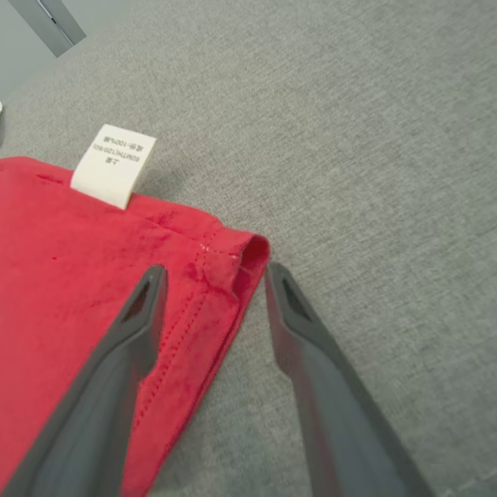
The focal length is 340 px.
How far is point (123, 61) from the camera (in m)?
0.241
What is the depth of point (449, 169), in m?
0.107
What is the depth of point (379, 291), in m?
0.102
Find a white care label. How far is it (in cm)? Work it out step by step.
Position in the image: (115, 157)
Opposite edges: (96, 197), (126, 130)
Apparent size = √((126 − 96)² + (197 − 130)²) = 73 px
True size ≈ 3.1 cm
Distance from the camera = focal length × true size / apparent size = 340 × 3.1 / 73 = 14.4 cm
